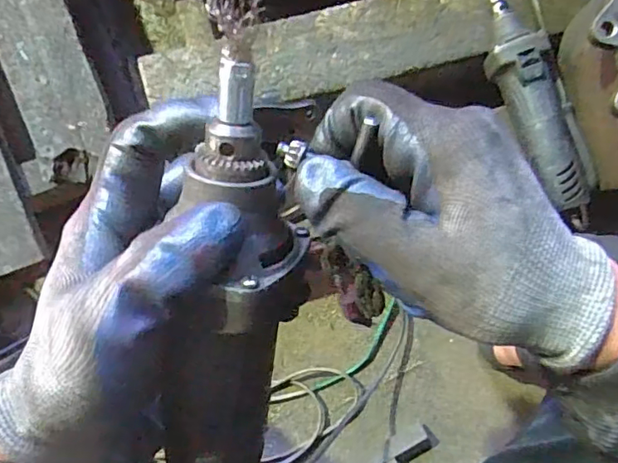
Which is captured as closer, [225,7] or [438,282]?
[438,282]

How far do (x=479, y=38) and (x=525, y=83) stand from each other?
0.097 meters

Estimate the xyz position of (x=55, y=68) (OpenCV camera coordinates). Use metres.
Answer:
(-0.283, -0.183, 0.656)

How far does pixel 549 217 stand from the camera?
20.2 cm

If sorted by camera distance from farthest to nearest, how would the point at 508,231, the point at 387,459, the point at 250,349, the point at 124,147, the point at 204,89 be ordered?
the point at 387,459 > the point at 204,89 > the point at 250,349 > the point at 124,147 > the point at 508,231

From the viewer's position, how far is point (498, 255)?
7.45 inches

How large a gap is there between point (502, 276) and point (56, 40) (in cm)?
62.5

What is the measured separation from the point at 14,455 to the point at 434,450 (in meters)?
0.647

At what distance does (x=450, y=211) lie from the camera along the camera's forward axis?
0.193 metres

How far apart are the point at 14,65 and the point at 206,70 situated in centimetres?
21.3

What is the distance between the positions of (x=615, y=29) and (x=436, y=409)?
0.534 m

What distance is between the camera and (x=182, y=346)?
0.829 ft

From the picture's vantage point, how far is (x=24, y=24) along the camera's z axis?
650mm

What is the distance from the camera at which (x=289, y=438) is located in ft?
2.475

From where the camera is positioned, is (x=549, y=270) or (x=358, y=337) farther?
(x=358, y=337)

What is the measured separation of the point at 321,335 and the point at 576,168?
40.1 centimetres

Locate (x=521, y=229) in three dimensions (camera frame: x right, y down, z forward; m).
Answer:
(0.079, -0.001, 0.193)

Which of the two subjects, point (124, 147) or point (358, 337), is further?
point (358, 337)

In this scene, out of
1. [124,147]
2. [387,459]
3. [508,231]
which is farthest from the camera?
[387,459]

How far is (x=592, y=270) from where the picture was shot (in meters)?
0.204

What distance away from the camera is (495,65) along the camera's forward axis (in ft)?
1.987

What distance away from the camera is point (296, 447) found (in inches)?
29.66

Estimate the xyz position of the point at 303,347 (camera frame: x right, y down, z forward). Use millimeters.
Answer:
(-4, 166, 760)
